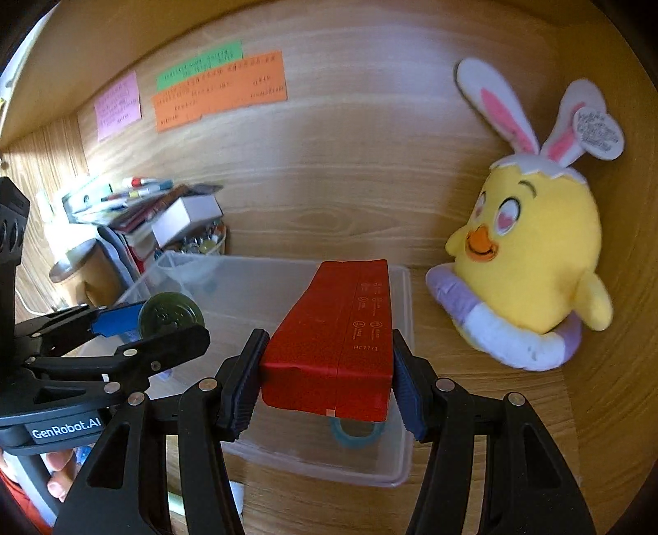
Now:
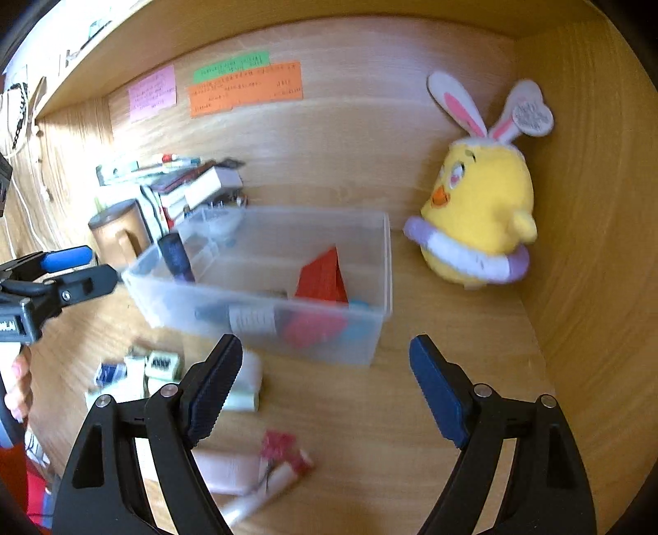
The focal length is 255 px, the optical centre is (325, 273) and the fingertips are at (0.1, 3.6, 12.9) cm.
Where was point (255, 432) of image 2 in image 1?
out of view
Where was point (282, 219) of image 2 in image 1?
[265, 271]
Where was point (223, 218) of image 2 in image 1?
[195, 263]
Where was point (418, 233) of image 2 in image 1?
[451, 300]
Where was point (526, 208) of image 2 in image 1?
[594, 266]
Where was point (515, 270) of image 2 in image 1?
[569, 350]
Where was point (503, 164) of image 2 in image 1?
[570, 204]
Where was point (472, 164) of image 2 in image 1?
[530, 201]
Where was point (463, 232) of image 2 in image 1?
[514, 306]
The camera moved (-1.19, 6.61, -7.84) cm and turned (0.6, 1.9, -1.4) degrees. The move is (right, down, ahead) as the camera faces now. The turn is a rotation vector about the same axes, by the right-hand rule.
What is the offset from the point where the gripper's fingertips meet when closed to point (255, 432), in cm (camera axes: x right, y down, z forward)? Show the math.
In image 1: out of view, so can't triangulate
Depth ≈ 16.2 cm
Right of the camera ≈ -5.3 cm
Down from the camera ≈ 12.2 cm
From the fingertips = (right, down, depth) - fingertips = (-5.3, 12.2, 16.2) - (0.1, 3.6, 12.9) = (-5.4, 8.6, 3.3) cm
Between the fingers? no
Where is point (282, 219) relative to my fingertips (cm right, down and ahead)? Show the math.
In image 1: (265, 271)
Lens distortion: small
Corrected for the turn = (265, 271) rotated by (-0.6, -1.9, 1.4) degrees = (256, 272)
Shift in y = 272 - 219 = 53 px
Pixels from centre = 272 - 273 = -1 px
Depth = (focal length · move down - pixels from centre · move ahead) / shift = (255 · 6.61 - (-1) · (-7.84)) / 53 = (1685.55 - 7.84) / 53 = 1677.71 / 53 = 31.7 cm
Right of the camera = (x - centre x) · depth / focal length = (282 - 325) · 31.7 / 255 = -5.3 cm
Down from the camera = (y - centre y) · depth / focal length = (219 - 273) · 31.7 / 255 = -6.7 cm
From the fingertips = (right, down, depth) - fingertips = (-5.3, -6.7, 31.7) - (0.1, 3.6, 12.9) = (-5.4, -10.3, 18.8) cm
Between the fingers? no
